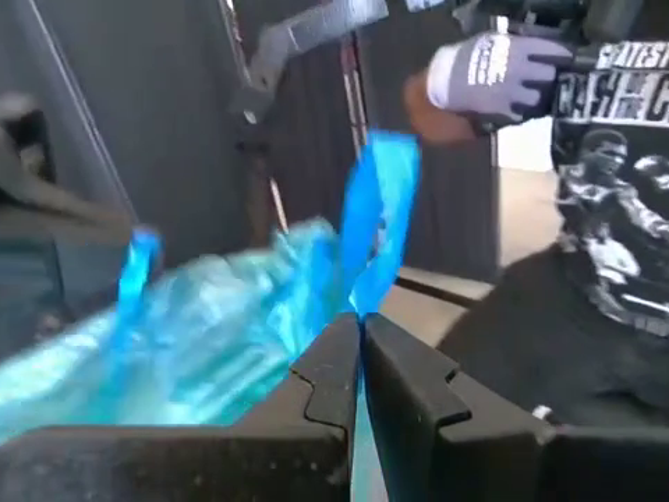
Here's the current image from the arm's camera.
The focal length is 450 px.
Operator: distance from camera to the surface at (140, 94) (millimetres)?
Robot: 1306 mm.
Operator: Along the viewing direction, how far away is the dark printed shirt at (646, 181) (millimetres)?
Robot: 676 mm.
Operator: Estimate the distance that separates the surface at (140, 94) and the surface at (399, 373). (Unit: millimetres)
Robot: 1448 mm.
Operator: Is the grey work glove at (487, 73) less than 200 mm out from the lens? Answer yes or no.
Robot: No.
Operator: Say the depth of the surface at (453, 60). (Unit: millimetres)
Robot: 551 mm.
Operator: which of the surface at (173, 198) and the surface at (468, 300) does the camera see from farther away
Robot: The surface at (468, 300).
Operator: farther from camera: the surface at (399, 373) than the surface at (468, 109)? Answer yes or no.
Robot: No.
